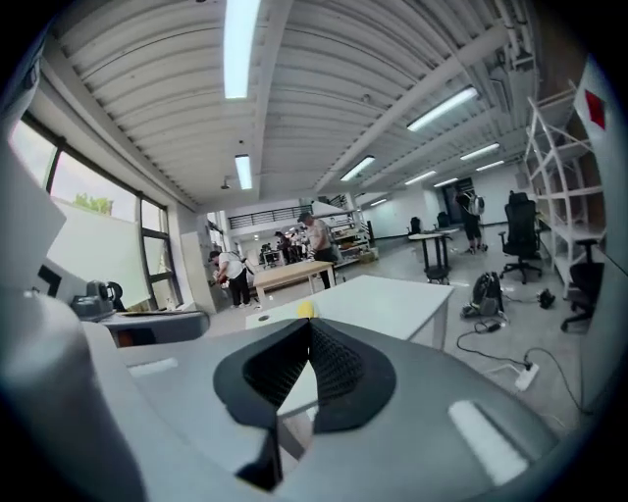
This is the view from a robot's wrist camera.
which is nearer, the spot at pixel column 382, row 176 or the spot at pixel column 347, row 125
The spot at pixel column 347, row 125

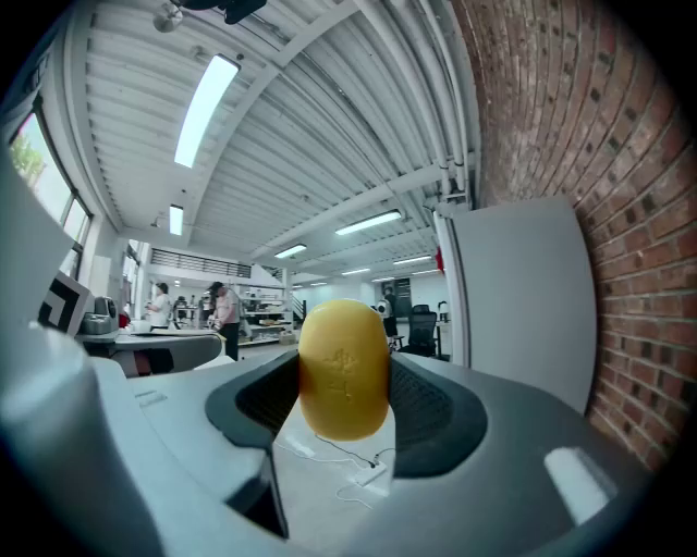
which is nearer, the spot at pixel column 235, row 311 or the spot at pixel column 273, row 252
The spot at pixel column 235, row 311

